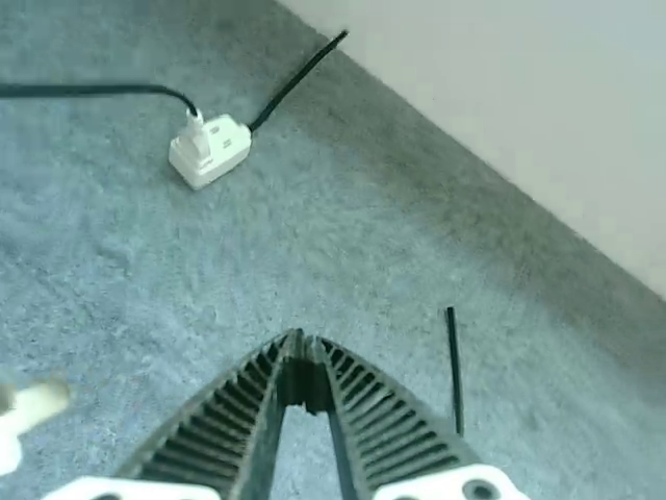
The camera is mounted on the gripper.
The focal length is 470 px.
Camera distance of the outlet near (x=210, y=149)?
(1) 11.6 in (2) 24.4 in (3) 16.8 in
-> 1
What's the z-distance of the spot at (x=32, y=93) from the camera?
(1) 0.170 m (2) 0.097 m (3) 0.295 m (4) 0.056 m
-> 3
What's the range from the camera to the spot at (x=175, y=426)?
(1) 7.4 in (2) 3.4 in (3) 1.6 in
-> 2
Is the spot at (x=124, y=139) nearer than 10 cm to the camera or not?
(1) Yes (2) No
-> 2
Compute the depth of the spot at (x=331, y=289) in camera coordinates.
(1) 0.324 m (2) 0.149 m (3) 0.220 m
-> 1
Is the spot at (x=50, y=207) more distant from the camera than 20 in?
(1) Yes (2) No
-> 2
